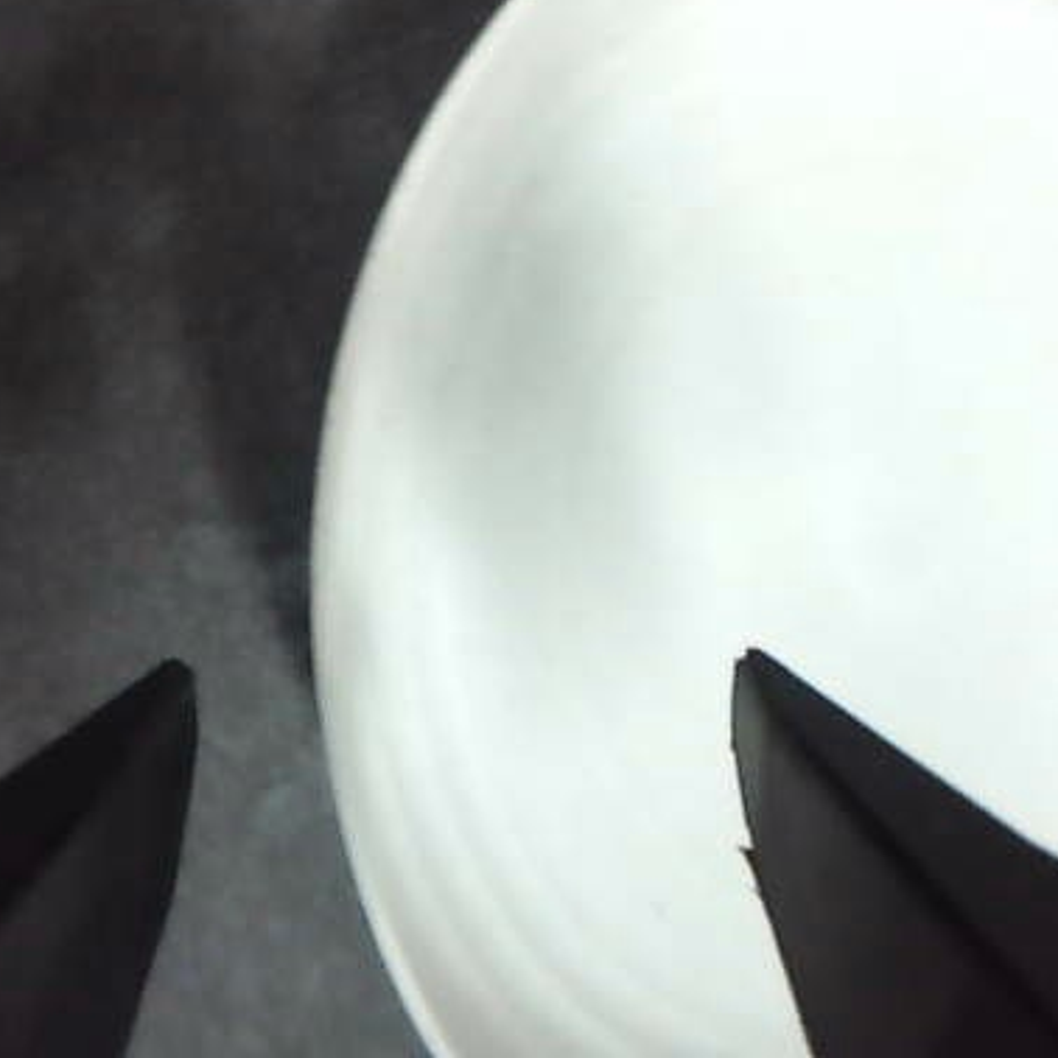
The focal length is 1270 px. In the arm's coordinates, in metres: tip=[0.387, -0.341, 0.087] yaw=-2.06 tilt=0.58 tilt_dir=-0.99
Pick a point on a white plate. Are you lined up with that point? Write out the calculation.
White plate: pixel (849, 303)
Where the gripper would land: (387, 666)
Offset right in the image ≈ 0.076 m
Offset up in the image ≈ 0.053 m
Image right, in the arm's axes = (cos(yaw), sin(yaw)) = (cos(-2.06), sin(-2.06)) = (-0.470, -0.883)
Image up, in the arm's axes = (-sin(yaw), cos(yaw)) = (0.883, -0.470)
Move = offset right × image right + offset up × image up = 0.076 × (-0.470, -0.883) + 0.053 × (0.883, -0.470) = (0.011, -0.092) m
Goal = tip + move = (0.387, -0.341) + (0.011, -0.092) = (0.398, -0.433) m
Distance to move = √(0.011² + (-0.092)²) = 0.093 m
Lined up (within 0.02 m)? 0.093 ≥ 0.02, so no
